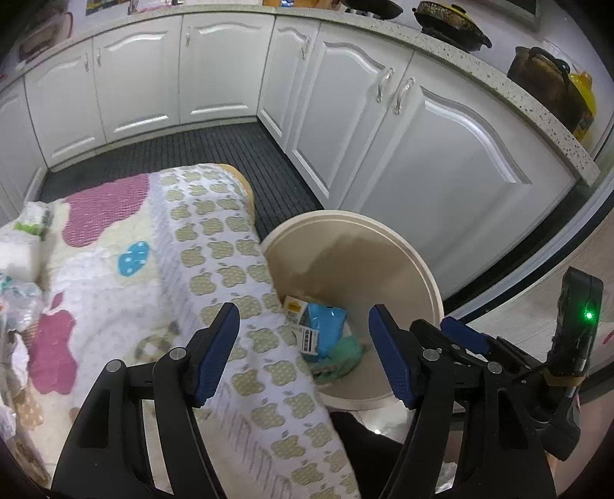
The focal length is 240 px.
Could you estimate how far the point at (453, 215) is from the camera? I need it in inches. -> About 17.8 in.
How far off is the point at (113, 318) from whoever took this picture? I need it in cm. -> The depth is 13.3 cm.
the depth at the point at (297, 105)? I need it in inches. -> 34.4 in, roughly.
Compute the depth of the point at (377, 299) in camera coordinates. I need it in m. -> That's 0.424 m.
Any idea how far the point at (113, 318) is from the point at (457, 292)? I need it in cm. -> It's about 64.0 cm.
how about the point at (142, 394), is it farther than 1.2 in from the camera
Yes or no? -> Yes.
